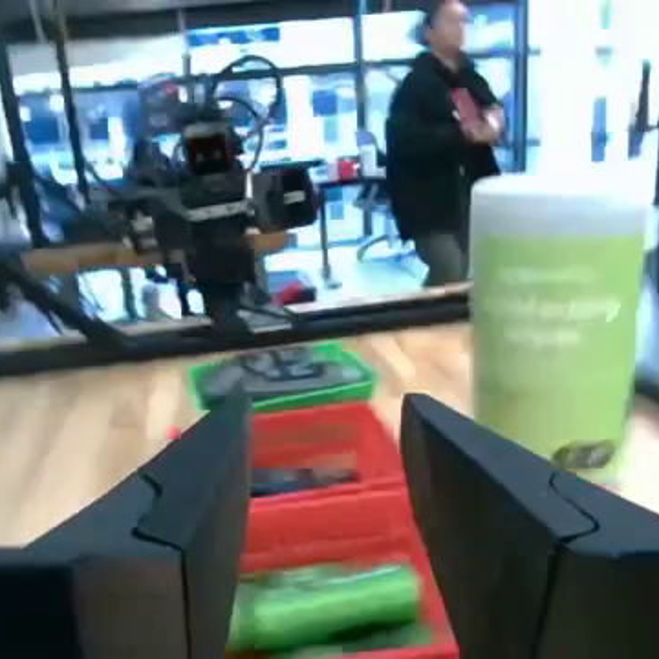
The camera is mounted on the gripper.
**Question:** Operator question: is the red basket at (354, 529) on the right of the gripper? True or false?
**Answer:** true

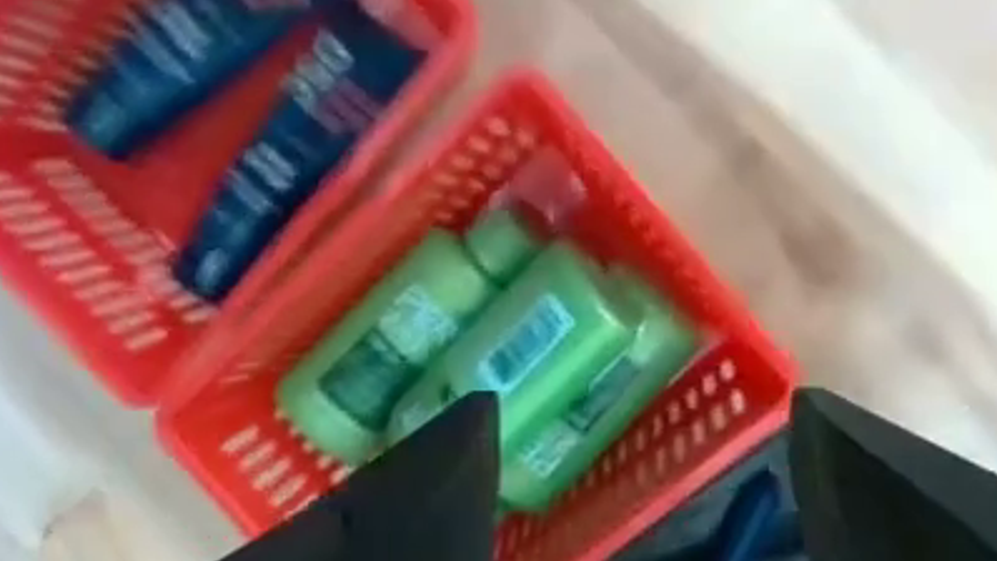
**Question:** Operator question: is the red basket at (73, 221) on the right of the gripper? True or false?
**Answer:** false

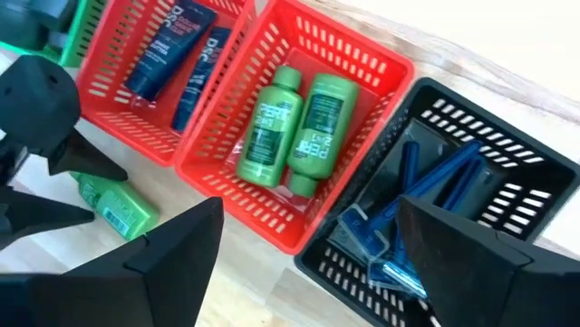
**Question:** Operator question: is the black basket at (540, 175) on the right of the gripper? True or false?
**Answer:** true

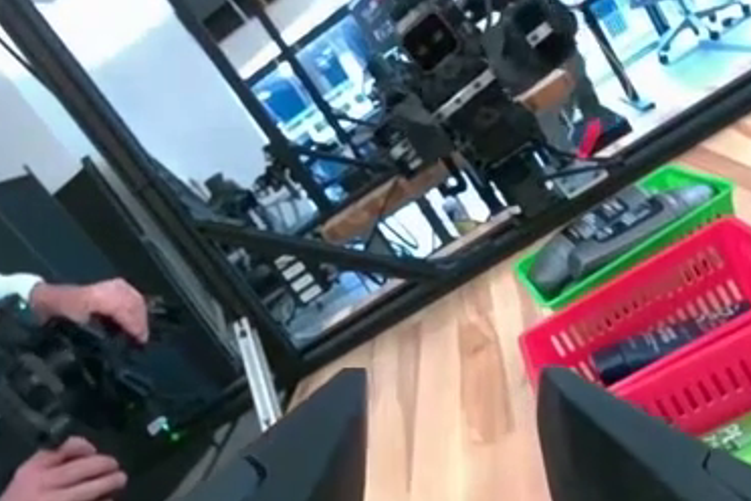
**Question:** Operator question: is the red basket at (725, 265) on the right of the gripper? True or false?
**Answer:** true

